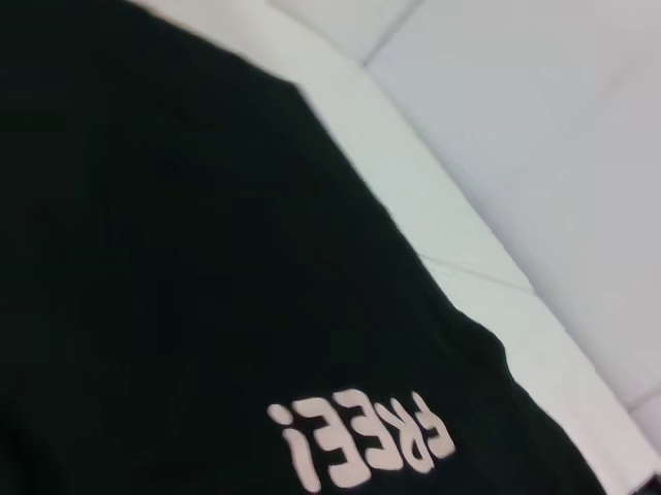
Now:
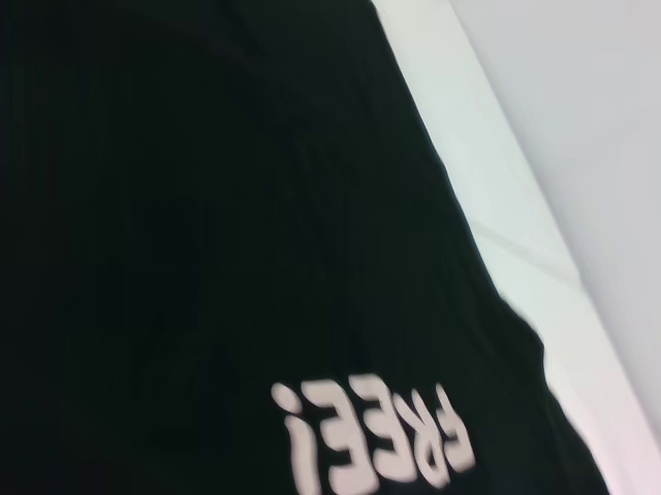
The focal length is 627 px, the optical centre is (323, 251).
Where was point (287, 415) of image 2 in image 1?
[284, 428]
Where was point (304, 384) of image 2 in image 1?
[294, 402]
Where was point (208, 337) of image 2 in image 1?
[206, 374]
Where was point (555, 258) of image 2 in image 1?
[504, 270]
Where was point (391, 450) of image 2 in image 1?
[379, 447]
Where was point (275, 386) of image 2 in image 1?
[270, 407]
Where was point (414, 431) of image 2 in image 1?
[397, 430]
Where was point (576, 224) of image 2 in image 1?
[518, 237]
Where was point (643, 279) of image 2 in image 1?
[588, 275]
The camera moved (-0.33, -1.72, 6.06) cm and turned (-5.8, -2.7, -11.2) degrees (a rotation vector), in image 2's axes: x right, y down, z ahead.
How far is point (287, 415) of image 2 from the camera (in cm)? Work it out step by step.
Same point in image 1: (284, 428)
Lens distortion: small
Corrected for the turn = (284, 428) rotated by (5.8, 2.7, 11.2) degrees = (287, 353)
Shift in y = 353 − 415 = -62 px
Pixels from centre = 353 − 251 = 102 px
Depth = (focal length × move down − pixels from centre × move ahead) / shift = (627 × (-1.72) − 102 × 6.06) / (-62) = (-1078.44 − 618.12) / (-62) = -1696.56 / (-62) = 27.4 cm
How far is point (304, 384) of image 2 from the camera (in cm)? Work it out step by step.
Same point in image 1: (294, 402)
Lens distortion: small
Corrected for the turn = (294, 402) rotated by (5.8, 2.7, 11.2) degrees = (302, 331)
Shift in y = 331 − 384 = -53 px
Pixels from centre = 331 − 251 = 80 px
Depth = (focal length × move down − pixels from centre × move ahead) / shift = (627 × (-1.72) − 80 × 6.06) / (-53) = (-1078.44 − 484.8) / (-53) = -1563.24 / (-53) = 29.5 cm
